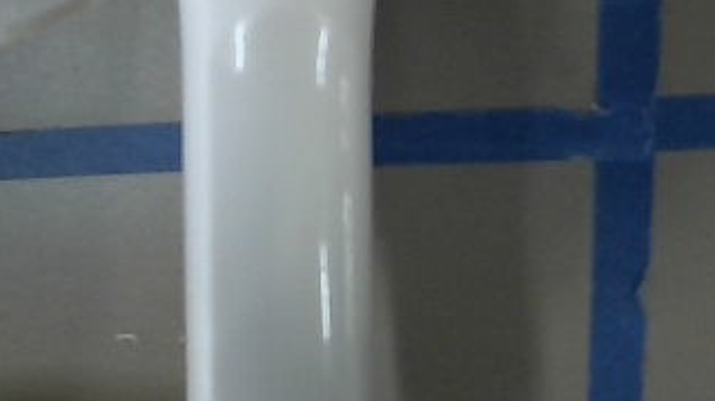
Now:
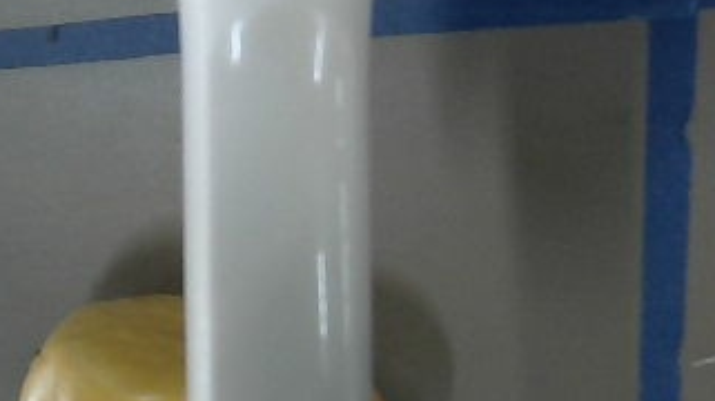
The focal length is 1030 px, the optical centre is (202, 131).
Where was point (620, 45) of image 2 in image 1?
[561, 189]
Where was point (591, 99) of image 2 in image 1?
[525, 251]
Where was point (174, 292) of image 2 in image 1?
out of view
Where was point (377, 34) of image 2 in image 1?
hidden
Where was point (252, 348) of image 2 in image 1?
moved
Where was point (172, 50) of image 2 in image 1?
[17, 176]
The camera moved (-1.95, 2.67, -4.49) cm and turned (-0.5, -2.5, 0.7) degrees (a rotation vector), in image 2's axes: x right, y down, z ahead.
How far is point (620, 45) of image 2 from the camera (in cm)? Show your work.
In image 1: (561, 189)
Lens distortion: small
With the camera's turn undone = (561, 189) rotated by (0.5, 2.5, -0.7) degrees = (613, 176)
Parallax in y = 176 - 45 = 131 px
Pixels from centre = 176 - 131 = 45 px
Depth = (focal length * move down - pixels from centre * move ahead) / parallax = (1030 * 2.67 - 45 * (-4.49)) / 131 = (2750.1 - (-202.05)) / 131 = 2952.15 / 131 = 22.5 cm
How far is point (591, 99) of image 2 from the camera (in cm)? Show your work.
In image 1: (525, 251)
Lens distortion: small
With the camera's turn undone = (525, 251) rotated by (0.5, 2.5, -0.7) degrees = (576, 239)
Parallax in y = 239 - 99 = 140 px
Pixels from centre = 239 - 131 = 108 px
Depth = (focal length * move down - pixels from centre * move ahead) / parallax = (1030 * 2.67 - 108 * (-4.49)) / 140 = (2750.1 - (-484.92)) / 140 = 3235.02 / 140 = 23.1 cm
